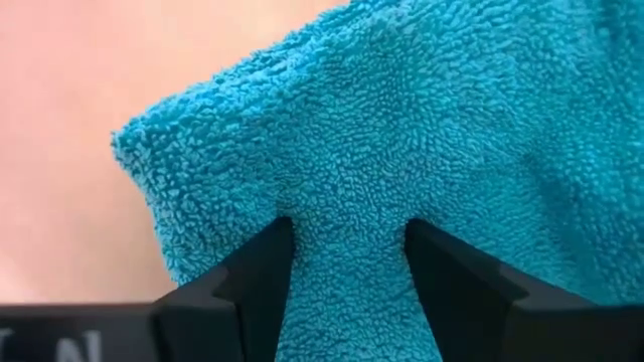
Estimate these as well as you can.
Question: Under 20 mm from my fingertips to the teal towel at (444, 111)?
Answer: Nope

